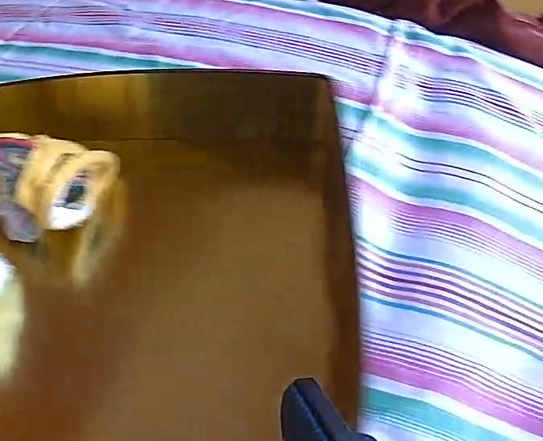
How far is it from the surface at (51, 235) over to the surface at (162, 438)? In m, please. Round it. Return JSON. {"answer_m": 0.14}
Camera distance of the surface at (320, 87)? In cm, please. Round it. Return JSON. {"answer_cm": 27}
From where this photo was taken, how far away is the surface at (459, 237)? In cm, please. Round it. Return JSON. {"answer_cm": 27}
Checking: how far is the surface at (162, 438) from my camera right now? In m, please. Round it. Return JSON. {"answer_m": 0.19}
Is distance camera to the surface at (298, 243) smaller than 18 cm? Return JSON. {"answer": false}
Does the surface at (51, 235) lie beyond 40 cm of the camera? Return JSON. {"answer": false}
